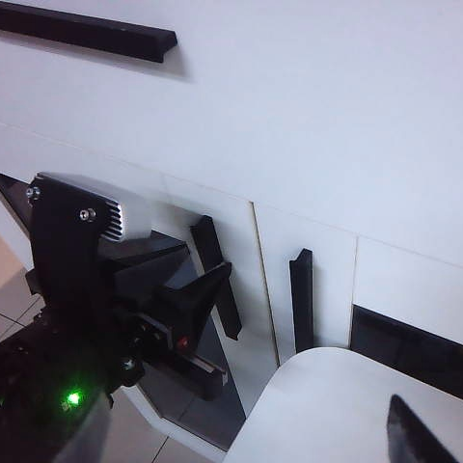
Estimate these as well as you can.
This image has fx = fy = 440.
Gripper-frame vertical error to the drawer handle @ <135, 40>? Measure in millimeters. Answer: Up by 49 mm
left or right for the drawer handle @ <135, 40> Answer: Left
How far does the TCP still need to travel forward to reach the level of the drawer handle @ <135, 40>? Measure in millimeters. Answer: 160 mm
